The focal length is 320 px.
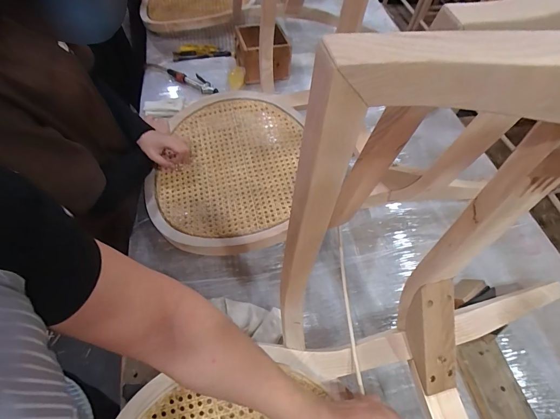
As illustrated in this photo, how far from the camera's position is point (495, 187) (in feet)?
0.989

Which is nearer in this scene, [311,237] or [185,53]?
[311,237]

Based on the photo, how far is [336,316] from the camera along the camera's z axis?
0.650 metres

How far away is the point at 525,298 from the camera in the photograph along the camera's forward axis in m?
0.602

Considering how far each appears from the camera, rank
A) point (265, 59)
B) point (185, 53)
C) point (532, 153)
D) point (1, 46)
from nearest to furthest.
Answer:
point (532, 153)
point (1, 46)
point (265, 59)
point (185, 53)

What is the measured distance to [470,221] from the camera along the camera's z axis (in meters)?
0.339

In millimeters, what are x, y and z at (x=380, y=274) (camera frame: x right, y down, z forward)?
(226, 146, 711)

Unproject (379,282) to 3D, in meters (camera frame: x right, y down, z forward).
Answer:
(0.219, 0.162, 0.702)

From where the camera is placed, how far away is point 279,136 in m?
0.806

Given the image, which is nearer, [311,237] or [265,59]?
[311,237]

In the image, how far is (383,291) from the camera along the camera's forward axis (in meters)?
0.691

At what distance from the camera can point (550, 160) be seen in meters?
0.251

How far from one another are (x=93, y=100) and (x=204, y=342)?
1.689ft

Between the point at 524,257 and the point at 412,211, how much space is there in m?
0.288

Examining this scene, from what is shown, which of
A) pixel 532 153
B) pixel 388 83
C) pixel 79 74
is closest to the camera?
pixel 388 83

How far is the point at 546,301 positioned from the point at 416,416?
349 millimetres

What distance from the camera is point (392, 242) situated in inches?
29.76

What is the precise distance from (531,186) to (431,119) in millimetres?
831

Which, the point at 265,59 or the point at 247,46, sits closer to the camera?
the point at 265,59

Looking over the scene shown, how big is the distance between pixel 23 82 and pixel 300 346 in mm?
557

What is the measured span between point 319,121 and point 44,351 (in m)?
0.267

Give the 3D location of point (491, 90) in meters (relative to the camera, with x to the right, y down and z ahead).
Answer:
(0.128, -0.072, 0.193)

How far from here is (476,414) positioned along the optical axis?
58.1cm
